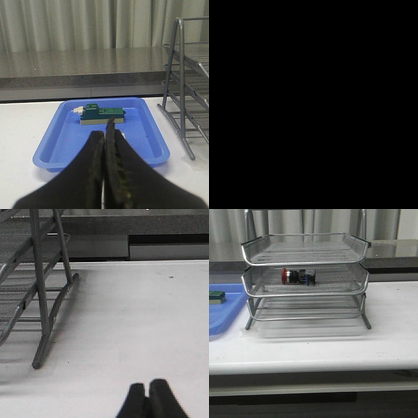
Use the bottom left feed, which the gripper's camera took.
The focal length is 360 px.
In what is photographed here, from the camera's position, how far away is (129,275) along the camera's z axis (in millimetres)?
698

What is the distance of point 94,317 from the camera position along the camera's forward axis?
0.561m

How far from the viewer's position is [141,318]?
21.39 inches

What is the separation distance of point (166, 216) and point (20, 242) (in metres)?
0.316

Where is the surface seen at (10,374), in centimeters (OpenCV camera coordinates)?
(-11.1, 7.4, 45.2)

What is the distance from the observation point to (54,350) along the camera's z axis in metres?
0.489

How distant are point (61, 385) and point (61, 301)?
0.584 feet

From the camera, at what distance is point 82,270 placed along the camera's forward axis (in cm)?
74.6

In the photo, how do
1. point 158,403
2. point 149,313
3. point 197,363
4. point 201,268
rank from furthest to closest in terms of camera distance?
point 201,268, point 149,313, point 197,363, point 158,403

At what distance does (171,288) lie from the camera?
2.062ft

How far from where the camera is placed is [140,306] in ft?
1.896

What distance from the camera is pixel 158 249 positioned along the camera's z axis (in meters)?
0.724

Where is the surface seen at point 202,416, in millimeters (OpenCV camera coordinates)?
(97, 103, 350)

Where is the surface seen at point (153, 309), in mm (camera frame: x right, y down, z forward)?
(77, -6, 563)

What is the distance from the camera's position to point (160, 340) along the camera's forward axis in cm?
48.3

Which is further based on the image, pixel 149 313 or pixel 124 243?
pixel 124 243

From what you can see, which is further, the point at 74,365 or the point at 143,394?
the point at 74,365

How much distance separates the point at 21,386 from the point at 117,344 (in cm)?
13.0

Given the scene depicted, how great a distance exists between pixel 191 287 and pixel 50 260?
245 mm

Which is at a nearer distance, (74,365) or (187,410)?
(187,410)

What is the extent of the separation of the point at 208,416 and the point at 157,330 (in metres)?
0.179

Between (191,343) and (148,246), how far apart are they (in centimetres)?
31.3

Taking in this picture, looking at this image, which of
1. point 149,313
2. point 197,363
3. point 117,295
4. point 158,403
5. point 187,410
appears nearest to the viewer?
point 158,403
